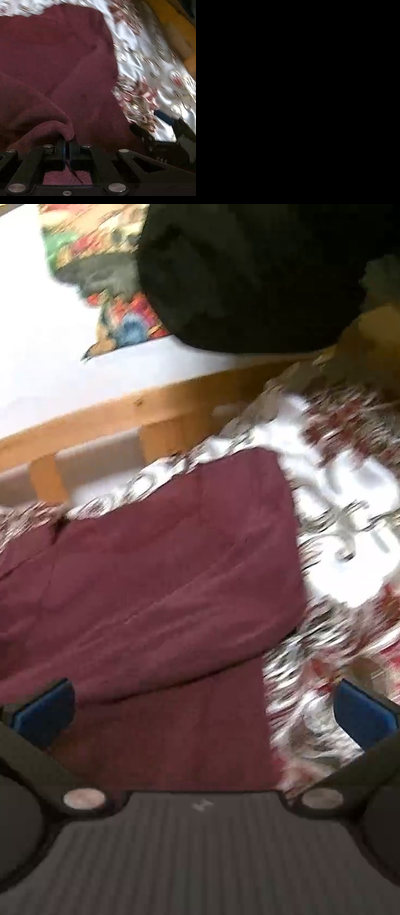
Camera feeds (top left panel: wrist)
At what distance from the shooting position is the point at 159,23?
0.57 metres

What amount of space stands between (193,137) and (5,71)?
0.45 m

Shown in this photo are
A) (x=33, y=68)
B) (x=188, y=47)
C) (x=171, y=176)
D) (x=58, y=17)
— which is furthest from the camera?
(x=188, y=47)

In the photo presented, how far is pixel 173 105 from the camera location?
1.486ft

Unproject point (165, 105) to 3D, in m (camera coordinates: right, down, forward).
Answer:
(0.194, 0.020, 0.456)

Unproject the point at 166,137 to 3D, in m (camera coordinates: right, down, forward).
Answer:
(0.202, 0.112, 0.457)

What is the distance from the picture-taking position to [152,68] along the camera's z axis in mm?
528

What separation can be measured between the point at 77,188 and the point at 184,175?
5.1cm

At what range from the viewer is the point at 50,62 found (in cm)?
40.6

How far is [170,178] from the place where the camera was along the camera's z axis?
67 millimetres

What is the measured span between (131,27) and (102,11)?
10.6 centimetres

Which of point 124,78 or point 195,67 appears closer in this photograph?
point 124,78

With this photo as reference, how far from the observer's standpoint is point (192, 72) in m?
0.57

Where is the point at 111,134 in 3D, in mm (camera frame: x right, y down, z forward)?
(34, 85, 397)

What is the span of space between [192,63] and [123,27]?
28.6 cm

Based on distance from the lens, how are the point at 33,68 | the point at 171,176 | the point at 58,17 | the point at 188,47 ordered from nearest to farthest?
the point at 171,176 < the point at 33,68 < the point at 58,17 < the point at 188,47

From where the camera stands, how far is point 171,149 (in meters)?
0.28

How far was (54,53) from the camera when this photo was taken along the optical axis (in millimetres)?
414

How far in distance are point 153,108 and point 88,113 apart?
19.2 cm

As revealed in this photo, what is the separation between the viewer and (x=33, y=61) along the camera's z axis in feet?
1.26

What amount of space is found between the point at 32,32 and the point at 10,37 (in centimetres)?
6.0

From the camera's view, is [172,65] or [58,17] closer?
[58,17]

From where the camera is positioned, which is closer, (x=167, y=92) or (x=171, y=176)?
(x=171, y=176)
